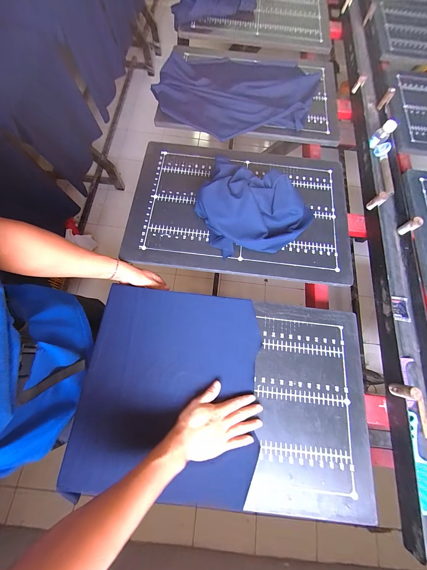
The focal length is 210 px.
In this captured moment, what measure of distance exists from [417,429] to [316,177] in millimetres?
660

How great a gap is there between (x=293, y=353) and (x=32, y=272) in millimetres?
556

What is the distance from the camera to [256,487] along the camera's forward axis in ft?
1.294

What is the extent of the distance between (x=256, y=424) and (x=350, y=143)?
103.8 cm

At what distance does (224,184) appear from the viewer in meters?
0.513

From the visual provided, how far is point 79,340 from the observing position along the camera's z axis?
0.473 metres

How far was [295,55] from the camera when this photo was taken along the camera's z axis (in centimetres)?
80.1

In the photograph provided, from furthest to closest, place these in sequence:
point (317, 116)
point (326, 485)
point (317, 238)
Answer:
point (317, 116), point (317, 238), point (326, 485)

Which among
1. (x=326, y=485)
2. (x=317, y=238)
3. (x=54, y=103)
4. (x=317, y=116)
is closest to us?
(x=326, y=485)

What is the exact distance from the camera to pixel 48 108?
3.978 ft

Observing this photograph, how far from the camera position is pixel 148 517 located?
1104 mm

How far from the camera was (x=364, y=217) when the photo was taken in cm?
60.4

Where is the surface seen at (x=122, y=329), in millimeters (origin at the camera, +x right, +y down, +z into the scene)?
(-212, 104, 485)

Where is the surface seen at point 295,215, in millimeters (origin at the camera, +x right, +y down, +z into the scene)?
(219, -185, 553)

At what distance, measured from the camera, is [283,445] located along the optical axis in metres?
0.420

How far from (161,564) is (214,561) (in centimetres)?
24.4

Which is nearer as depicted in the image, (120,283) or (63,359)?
(63,359)

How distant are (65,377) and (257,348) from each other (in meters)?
0.403

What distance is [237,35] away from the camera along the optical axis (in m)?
0.858

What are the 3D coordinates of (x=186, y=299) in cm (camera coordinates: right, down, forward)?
(-6.4, 3.5, 50.2)

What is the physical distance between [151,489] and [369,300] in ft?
5.460

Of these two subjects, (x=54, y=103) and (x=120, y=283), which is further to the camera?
(x=54, y=103)

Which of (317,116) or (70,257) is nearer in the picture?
(70,257)
